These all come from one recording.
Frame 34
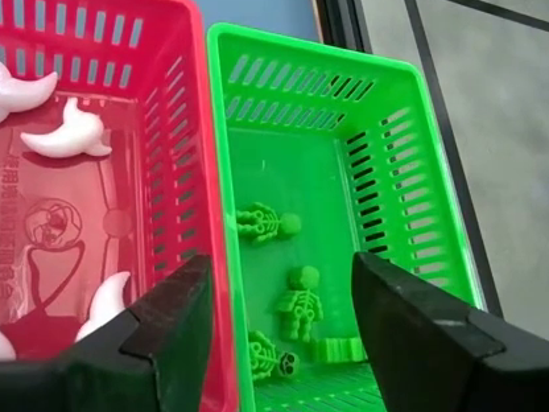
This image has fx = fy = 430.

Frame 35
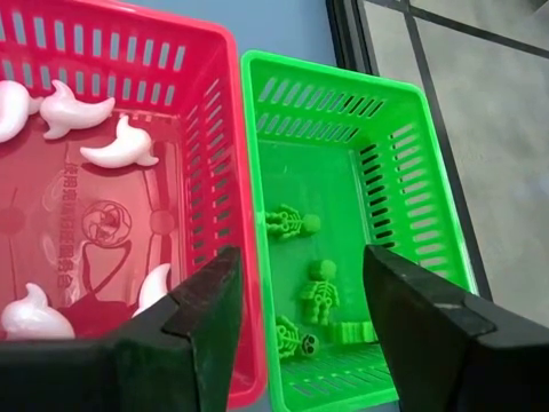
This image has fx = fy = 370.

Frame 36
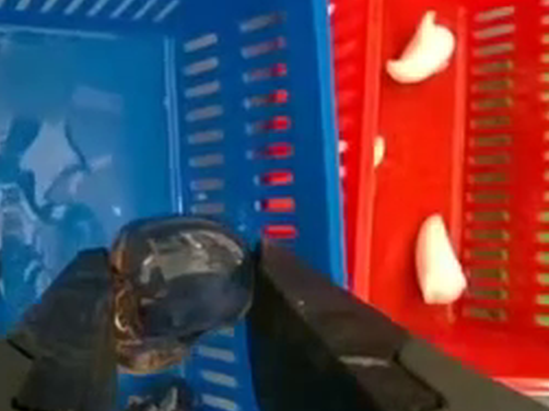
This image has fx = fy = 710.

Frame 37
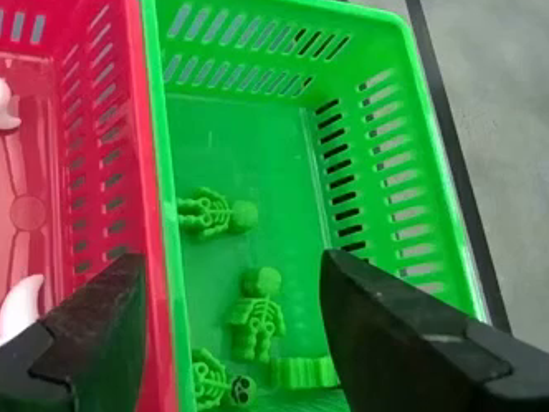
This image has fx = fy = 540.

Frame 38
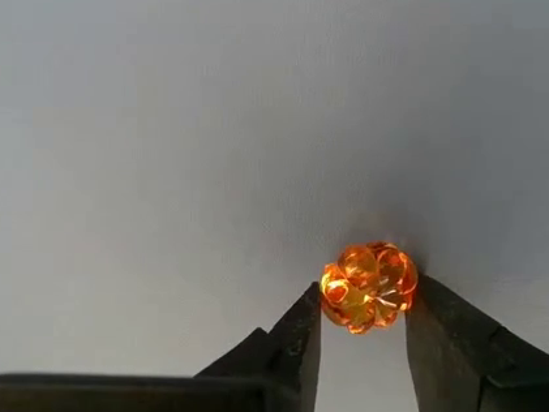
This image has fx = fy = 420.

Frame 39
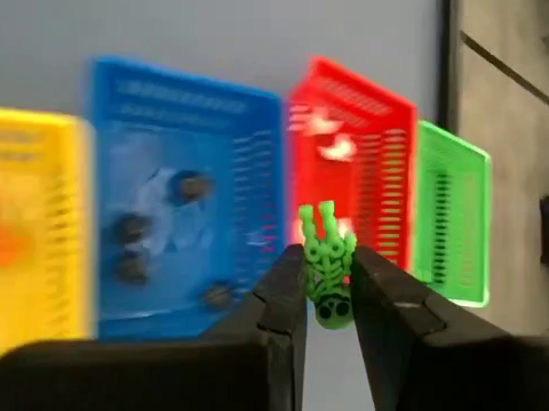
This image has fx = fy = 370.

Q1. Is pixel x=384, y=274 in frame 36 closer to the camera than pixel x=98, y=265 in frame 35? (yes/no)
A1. no

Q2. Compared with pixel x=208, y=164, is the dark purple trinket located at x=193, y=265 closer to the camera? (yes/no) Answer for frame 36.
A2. yes

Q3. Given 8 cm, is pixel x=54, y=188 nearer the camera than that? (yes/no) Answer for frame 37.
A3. no

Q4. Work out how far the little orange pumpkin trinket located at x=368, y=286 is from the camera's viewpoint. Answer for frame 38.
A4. approx. 9.9 cm

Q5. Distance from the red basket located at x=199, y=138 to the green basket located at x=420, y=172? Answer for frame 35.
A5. approx. 12.0 cm

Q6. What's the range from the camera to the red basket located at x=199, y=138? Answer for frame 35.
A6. approx. 18.0 cm

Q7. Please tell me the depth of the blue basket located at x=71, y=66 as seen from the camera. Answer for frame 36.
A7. approx. 19.5 cm

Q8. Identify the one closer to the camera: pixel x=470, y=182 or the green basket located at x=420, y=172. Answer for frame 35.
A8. the green basket located at x=420, y=172

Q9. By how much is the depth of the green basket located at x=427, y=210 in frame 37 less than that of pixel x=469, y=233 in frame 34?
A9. 121.6 cm

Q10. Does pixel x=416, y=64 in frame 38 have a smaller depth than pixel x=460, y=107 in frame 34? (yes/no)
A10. yes

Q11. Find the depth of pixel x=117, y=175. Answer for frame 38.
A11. approx. 12.1 cm

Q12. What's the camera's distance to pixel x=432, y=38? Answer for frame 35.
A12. approx. 170.5 cm

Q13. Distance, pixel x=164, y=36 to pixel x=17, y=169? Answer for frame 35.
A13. approx. 8.7 cm

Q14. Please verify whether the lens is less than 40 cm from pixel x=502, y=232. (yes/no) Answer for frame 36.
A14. yes

